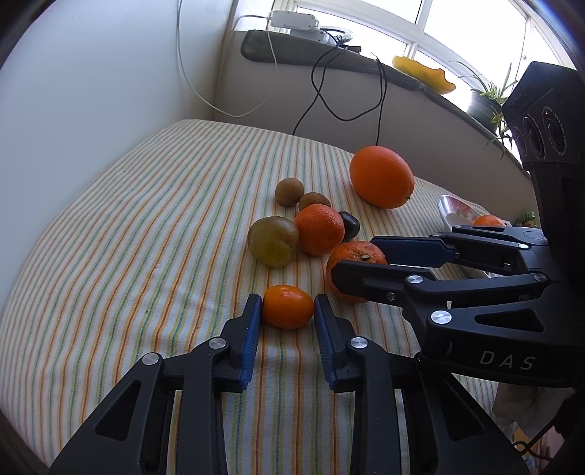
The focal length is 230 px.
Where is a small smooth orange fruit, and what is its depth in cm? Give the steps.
Location: (320, 225)
Edges: (315, 203), (324, 253)
Size in pixels = sqrt((324 - 315)^2 + (253 - 203)^2) = 51 px
Actual size ≈ 3.5 cm
Depth = focal length * actual size / size in pixels = 230 * 3.5 / 51 = 15.8 cm
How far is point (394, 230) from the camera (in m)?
0.210
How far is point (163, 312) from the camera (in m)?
0.103
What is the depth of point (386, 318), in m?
0.131
